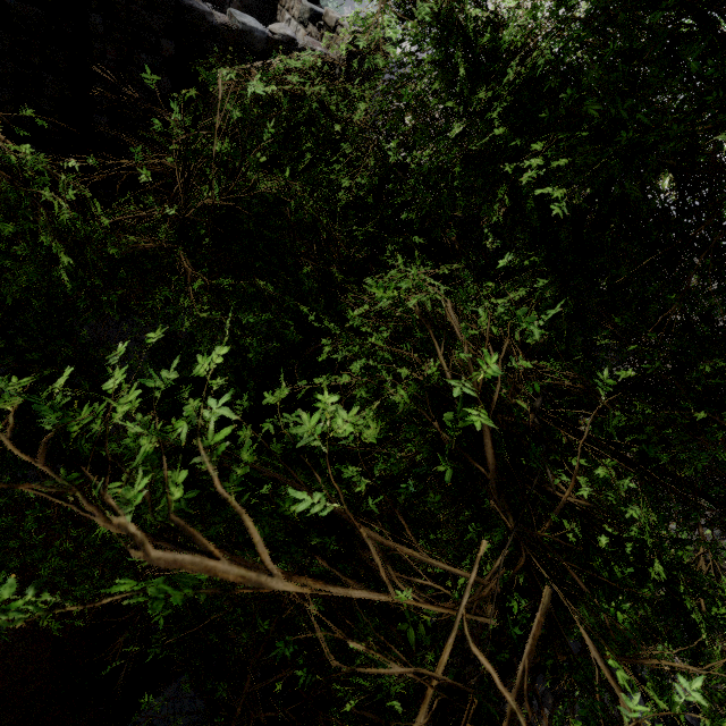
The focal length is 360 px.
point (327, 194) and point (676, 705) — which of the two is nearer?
point (676, 705)

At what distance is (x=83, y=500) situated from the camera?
32.0 inches

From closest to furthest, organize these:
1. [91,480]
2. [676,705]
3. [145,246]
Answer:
[91,480] < [676,705] < [145,246]

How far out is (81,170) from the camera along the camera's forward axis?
331 inches

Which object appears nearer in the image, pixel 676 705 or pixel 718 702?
pixel 676 705

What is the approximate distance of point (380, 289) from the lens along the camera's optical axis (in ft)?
6.75

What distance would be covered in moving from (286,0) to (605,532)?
1479cm

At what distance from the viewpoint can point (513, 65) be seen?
8.73 ft

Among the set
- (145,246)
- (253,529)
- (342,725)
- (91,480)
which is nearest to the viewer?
(253,529)

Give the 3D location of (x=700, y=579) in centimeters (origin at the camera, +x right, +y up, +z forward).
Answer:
(158, -101, 170)

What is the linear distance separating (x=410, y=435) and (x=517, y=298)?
211 centimetres

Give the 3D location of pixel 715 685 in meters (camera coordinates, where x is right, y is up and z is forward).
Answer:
(13.18, -12.08, 13.59)

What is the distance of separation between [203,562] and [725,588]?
3379 millimetres

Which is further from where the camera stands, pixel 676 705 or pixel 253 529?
pixel 676 705

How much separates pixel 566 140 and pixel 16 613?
152 inches

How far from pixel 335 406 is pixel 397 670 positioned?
0.63 m

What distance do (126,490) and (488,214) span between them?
12.4 feet

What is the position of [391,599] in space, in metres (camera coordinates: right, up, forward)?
(0.07, -0.59, 0.91)

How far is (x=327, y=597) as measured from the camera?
1.33 meters

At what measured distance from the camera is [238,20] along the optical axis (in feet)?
25.2

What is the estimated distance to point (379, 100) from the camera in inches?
150

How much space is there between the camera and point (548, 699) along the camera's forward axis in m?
4.04

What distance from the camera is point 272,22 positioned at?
11258 mm
